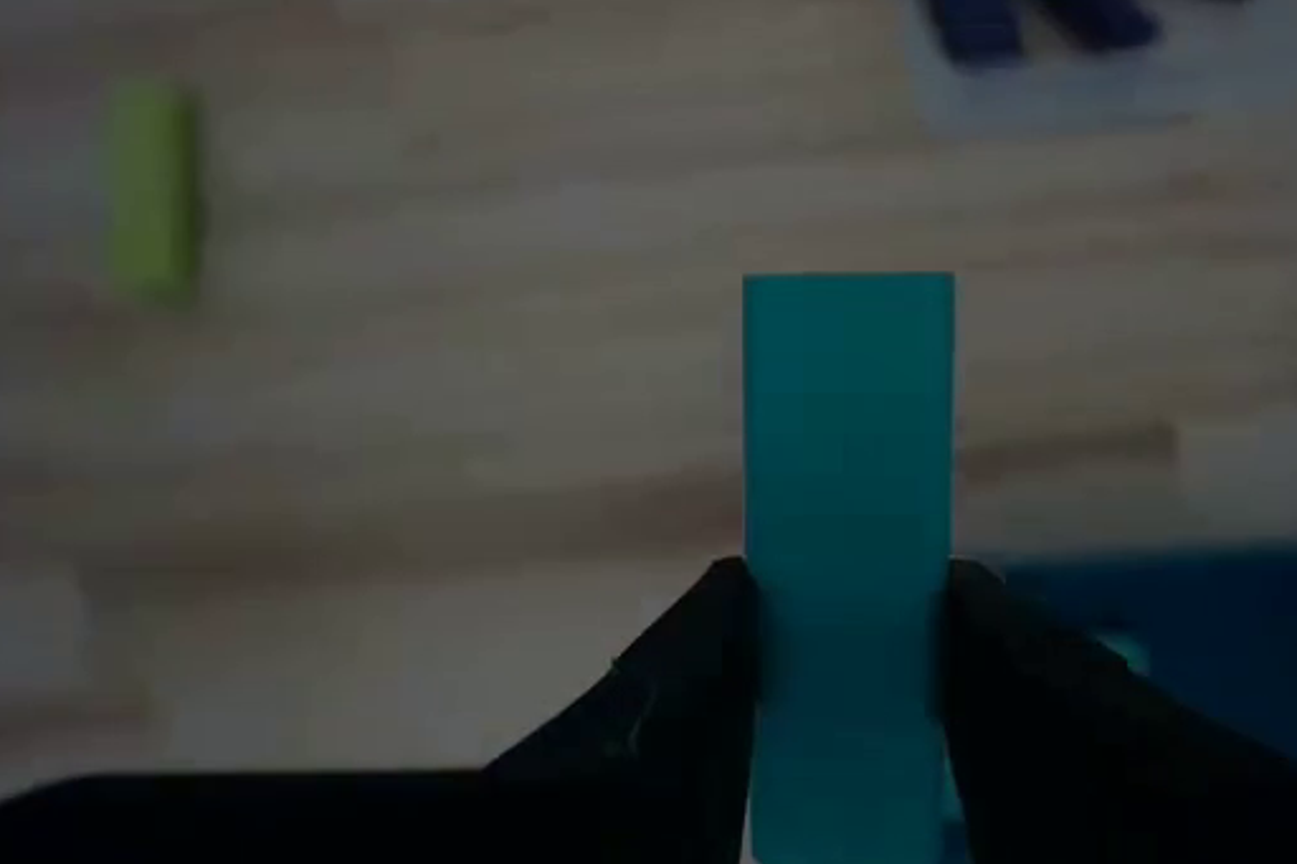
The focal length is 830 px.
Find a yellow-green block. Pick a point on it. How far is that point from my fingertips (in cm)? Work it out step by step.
Where the fingertips would meet: pixel (849, 588), depth ≈ 10.9 cm
Yellow-green block: pixel (150, 110), depth ≈ 30.0 cm
Forward = object depth − fingertip depth = 30.0 − 10.9 = 19.1 cm
Right of the fingertips ≈ -23.8 cm
Down from the fingertips ≈ -14.2 cm
Straight-line distance = √(forward² + right² + down²) = √(19.1² + (-23.8)² + (-14.2)²) = 33.7 cm
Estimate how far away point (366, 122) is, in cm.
31.3
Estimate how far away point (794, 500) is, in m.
0.10
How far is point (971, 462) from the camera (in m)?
0.31
